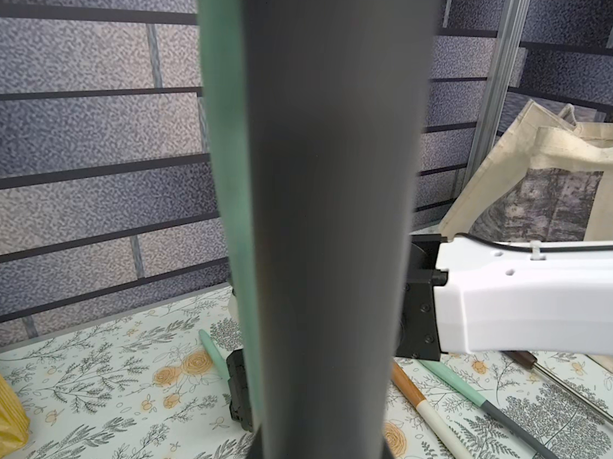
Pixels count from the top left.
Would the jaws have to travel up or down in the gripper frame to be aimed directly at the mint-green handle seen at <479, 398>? Move the gripper down.
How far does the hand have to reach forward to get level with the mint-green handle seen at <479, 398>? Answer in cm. 24 cm more.
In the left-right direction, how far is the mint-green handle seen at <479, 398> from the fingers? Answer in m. It's 0.20 m to the right.
